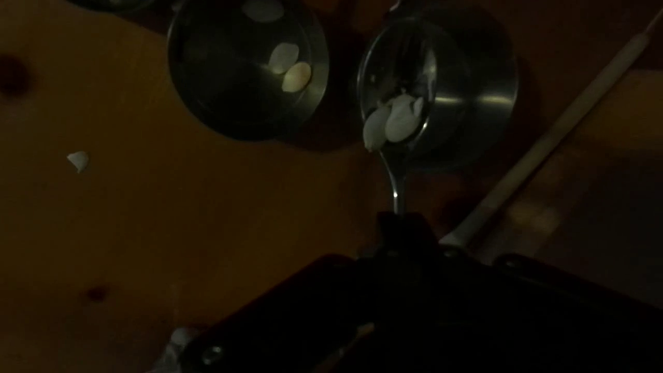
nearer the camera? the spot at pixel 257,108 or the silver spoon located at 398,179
the silver spoon located at 398,179
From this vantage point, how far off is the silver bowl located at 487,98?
0.207 m
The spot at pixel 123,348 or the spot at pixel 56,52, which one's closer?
the spot at pixel 56,52
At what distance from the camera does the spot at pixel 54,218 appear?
0.202 m
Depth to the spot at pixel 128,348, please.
0.242 m
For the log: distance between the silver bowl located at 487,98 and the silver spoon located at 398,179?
0.081 m
